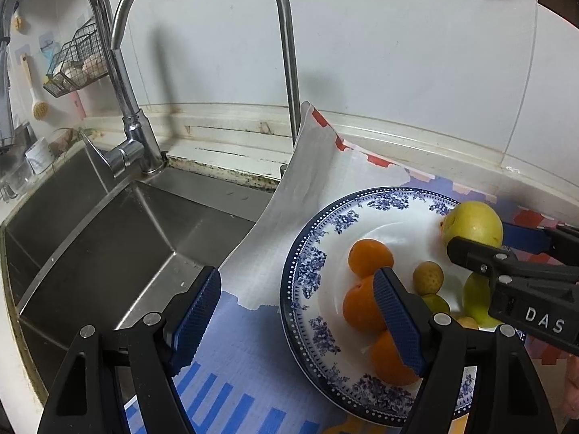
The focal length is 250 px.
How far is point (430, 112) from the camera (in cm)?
22.4
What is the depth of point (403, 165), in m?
0.26
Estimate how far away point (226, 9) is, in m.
0.23
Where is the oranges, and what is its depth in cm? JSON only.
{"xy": [370, 257], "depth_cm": 17.1}
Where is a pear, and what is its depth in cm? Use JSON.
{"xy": [472, 224], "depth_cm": 13.6}
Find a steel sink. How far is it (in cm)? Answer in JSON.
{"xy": [110, 237], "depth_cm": 32.1}
